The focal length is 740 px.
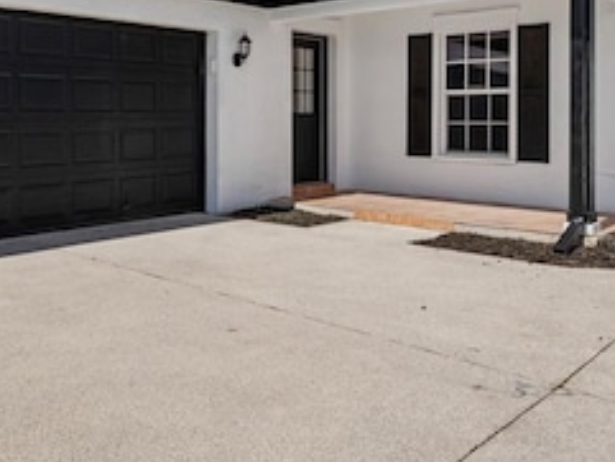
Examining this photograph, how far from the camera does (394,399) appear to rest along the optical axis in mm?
3698

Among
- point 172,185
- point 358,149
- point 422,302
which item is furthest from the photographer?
point 358,149

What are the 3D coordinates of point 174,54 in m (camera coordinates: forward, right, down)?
(8.68, -1.63, -2.15)

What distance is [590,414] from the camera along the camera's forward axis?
3647mm

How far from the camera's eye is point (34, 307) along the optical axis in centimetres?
501

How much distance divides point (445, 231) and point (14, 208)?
15.2 ft

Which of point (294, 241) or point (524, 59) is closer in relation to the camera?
point (294, 241)

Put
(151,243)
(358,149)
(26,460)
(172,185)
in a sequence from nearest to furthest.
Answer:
(26,460), (151,243), (172,185), (358,149)

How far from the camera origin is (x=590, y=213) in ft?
25.2

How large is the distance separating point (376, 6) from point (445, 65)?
1.99m

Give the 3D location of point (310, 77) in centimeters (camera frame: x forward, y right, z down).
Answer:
(1105, 2, -234)

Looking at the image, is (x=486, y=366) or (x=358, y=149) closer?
(x=486, y=366)

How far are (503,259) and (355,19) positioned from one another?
522 cm

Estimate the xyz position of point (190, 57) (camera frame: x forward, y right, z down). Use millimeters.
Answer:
(8885, -1470, -2163)

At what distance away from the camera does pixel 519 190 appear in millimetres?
9961

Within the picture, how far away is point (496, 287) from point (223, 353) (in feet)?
8.58

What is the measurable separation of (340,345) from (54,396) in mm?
1660

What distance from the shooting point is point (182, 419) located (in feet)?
11.0

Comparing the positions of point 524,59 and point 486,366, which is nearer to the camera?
point 486,366

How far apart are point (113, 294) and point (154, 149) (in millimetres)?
3561

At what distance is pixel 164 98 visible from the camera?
28.4 ft

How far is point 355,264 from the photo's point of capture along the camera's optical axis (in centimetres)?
672

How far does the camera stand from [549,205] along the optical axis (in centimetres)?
978
